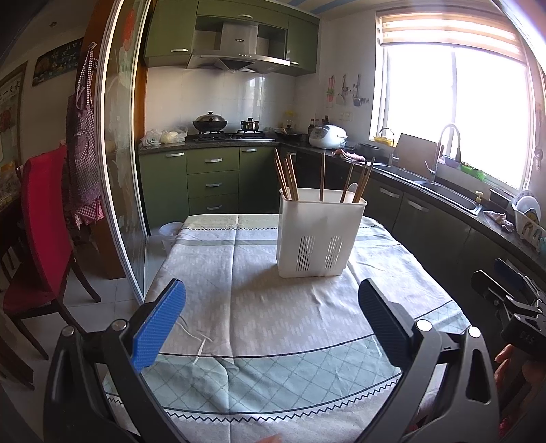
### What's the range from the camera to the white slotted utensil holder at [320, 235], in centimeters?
34.4 cm

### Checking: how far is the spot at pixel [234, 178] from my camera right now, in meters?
1.853 m

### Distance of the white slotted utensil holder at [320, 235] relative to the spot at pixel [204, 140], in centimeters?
171.6 cm

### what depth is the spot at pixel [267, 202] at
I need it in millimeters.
2136 mm

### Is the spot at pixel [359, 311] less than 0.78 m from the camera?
Yes

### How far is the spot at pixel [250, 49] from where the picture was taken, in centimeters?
151.2 cm

